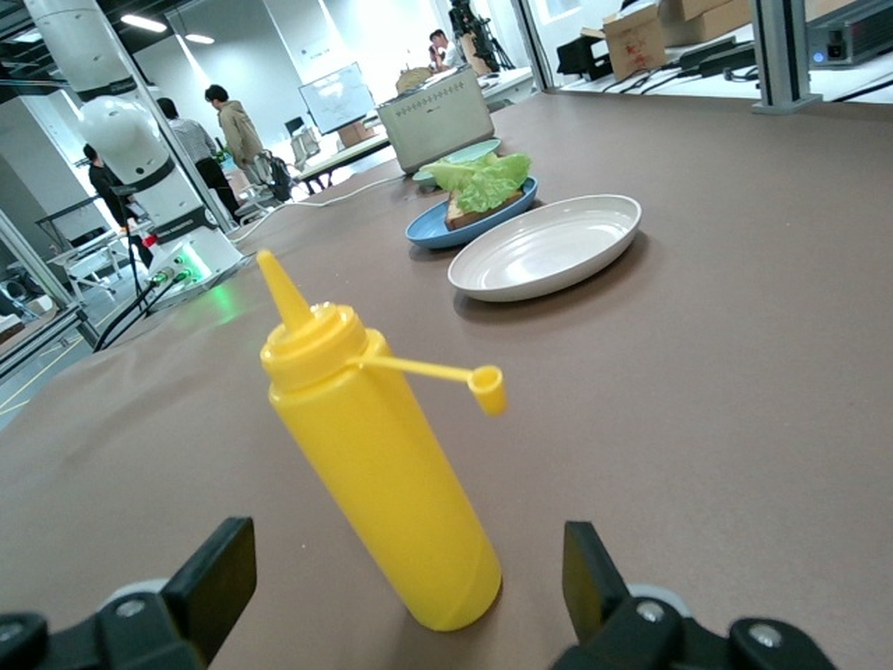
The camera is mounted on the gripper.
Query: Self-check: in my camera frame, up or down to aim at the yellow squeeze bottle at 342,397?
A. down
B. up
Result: B
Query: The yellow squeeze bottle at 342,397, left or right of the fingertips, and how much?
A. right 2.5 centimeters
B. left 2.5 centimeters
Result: B
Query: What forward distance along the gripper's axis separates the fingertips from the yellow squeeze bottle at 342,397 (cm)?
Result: 2.3 centimeters.
